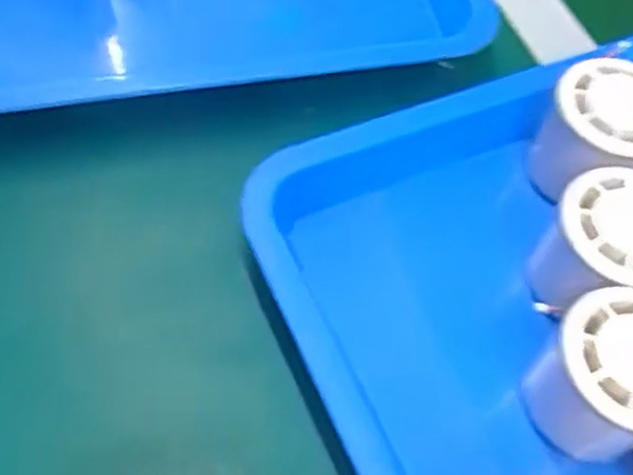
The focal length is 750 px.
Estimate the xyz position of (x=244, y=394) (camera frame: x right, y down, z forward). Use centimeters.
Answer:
(-3.3, 7.0, 34.3)

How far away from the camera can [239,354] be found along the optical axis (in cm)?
34.9

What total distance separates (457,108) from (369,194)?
65 mm

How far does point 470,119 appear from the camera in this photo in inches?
15.26

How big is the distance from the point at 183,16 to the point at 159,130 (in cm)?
13.0

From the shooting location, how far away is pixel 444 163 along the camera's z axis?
387 millimetres

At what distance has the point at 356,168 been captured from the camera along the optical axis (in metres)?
0.372

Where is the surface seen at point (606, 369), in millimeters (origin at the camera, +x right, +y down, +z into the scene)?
(109, 50, 291)

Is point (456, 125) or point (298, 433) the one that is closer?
point (298, 433)

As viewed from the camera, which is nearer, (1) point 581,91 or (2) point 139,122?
(1) point 581,91

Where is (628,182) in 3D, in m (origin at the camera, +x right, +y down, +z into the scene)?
(0.137, -0.025, 0.333)

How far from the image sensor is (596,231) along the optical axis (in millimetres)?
323

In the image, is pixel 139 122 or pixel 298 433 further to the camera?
pixel 139 122

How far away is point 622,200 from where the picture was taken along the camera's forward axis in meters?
0.329

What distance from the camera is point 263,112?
16.39 inches

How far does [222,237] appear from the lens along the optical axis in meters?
0.378

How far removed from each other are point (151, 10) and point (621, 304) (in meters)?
0.355

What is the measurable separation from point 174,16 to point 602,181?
0.308m

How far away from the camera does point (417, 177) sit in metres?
0.384

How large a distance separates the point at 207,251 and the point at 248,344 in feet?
0.177

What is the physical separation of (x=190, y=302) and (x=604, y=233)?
0.618 ft
